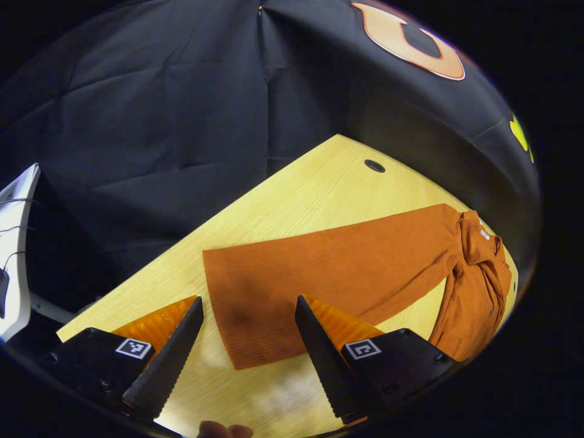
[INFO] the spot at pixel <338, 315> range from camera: 115 mm.
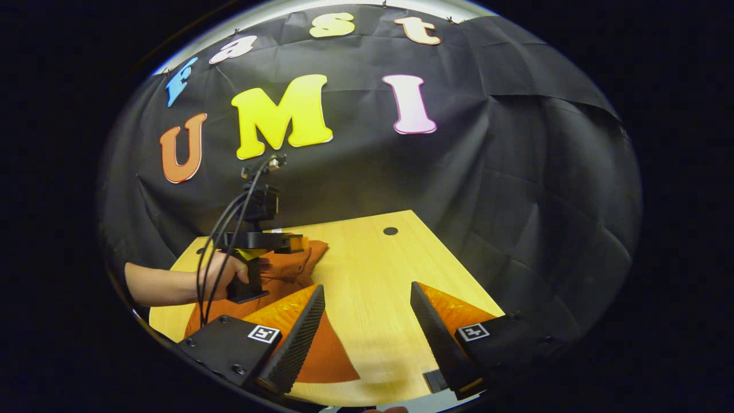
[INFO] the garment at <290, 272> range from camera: 469 mm.
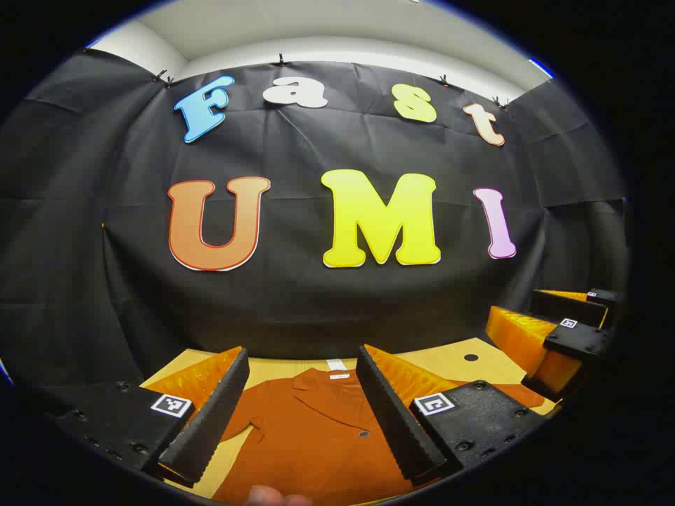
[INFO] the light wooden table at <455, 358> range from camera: 577 mm.
